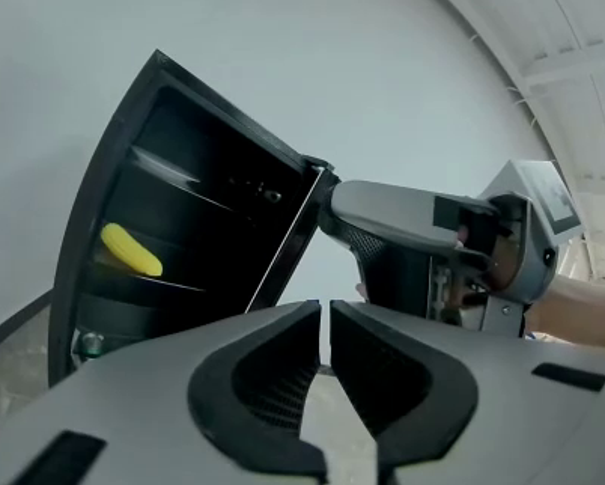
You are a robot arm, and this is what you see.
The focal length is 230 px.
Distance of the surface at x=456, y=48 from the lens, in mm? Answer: 995
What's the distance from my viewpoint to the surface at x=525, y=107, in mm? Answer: 1247
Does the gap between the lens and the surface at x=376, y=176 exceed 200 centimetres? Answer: No
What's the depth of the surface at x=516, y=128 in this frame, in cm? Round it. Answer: 130
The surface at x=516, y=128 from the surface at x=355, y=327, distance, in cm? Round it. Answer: 239
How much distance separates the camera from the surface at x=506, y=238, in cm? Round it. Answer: 12
